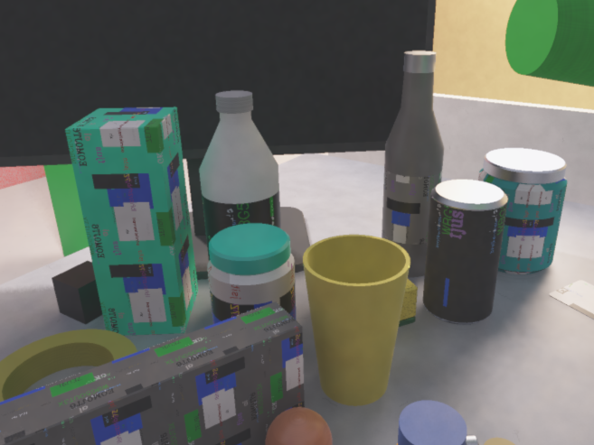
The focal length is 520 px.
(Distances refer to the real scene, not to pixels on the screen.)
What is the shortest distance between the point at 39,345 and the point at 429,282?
0.34 m

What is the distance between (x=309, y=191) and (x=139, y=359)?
510 millimetres

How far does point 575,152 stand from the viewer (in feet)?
2.58

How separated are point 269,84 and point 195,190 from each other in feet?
0.51

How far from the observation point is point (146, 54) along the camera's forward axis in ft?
1.78

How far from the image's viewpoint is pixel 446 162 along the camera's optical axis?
92.0 centimetres

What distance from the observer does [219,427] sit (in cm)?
33.4

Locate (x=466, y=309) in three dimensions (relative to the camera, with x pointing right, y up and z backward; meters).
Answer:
(0.153, -0.078, -0.467)

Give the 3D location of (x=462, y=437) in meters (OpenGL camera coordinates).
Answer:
(0.072, -0.094, -0.227)

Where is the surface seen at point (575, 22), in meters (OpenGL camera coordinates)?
(0.150, 0.108, -0.270)

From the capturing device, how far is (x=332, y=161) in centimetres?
93.2

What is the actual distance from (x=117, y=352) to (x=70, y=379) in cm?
12.2

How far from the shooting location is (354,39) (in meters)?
0.55

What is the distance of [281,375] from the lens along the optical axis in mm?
348

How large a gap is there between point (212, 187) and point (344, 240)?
119mm

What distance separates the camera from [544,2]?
280 mm

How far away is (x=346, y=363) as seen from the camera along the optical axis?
37.3cm

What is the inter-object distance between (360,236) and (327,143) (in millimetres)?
220
